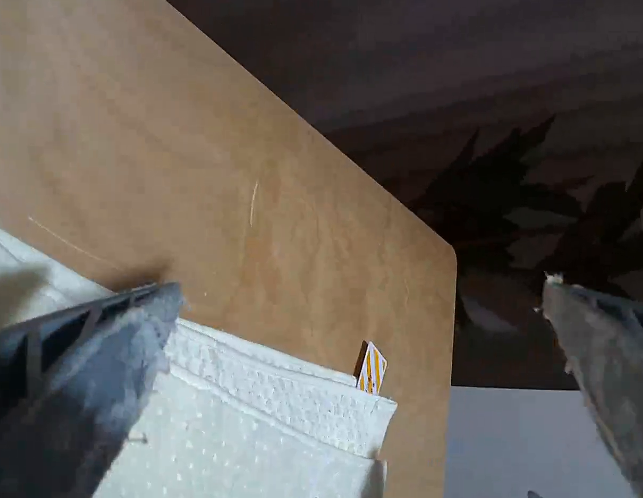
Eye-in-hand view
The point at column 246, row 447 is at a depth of 312 mm.
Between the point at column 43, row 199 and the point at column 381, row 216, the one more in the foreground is the point at column 43, row 199.
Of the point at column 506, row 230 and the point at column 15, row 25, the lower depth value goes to the point at column 15, row 25.
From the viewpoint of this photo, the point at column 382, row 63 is 1049 mm away.
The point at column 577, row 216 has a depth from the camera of 1042 mm.
